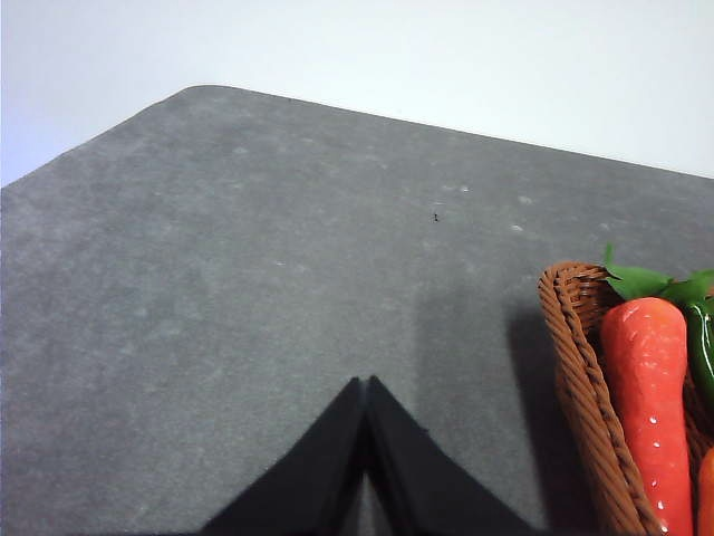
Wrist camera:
sensor-to-point (510,36) distance - 657 millimetres
sensor-to-point (195,372) distance - 280 millimetres
point (510,36) to point (176,442) dist - 626 millimetres
point (614,287) to point (76,21) straight line - 770 millimetres
